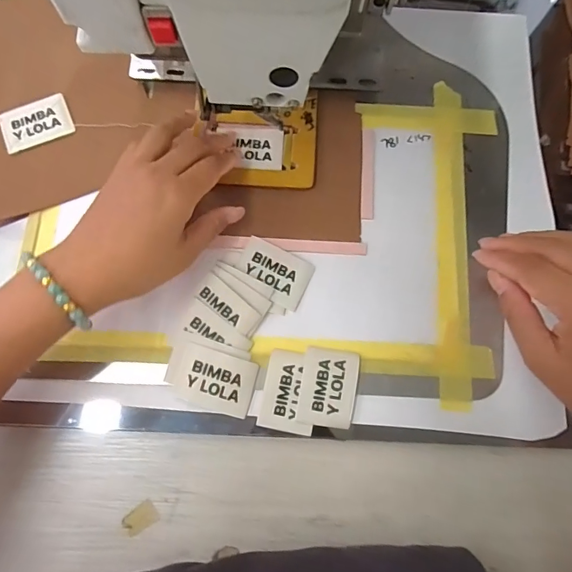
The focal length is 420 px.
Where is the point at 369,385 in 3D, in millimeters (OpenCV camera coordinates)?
(63, 75, 320)

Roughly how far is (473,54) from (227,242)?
0.289 m

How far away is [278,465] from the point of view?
0.321 metres

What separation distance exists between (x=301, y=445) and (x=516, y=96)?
35.7 cm

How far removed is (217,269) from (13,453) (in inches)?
8.30

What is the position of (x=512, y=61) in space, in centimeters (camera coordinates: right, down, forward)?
(20.8, -20.6, 38.9)

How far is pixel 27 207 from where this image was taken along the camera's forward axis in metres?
0.347

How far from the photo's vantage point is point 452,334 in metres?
0.328

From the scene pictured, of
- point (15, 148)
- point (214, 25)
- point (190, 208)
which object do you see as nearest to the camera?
point (214, 25)

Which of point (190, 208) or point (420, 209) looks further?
point (420, 209)

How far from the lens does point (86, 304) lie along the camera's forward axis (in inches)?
10.40

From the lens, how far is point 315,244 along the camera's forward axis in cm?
34.5

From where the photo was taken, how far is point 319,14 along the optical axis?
20.8 cm

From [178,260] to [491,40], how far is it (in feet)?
1.162

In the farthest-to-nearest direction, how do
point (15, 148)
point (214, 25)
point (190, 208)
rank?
1. point (15, 148)
2. point (190, 208)
3. point (214, 25)

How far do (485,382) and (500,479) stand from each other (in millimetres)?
74

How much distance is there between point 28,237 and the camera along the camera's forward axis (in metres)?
0.340

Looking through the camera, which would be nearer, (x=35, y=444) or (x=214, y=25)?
(x=214, y=25)

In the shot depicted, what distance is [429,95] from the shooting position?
1.247 feet

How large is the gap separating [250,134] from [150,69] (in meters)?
0.103

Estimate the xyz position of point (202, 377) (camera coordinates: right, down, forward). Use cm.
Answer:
(-6.2, 6.7, 31.0)

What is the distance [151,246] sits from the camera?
27.9cm

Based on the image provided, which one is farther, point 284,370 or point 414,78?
point 414,78
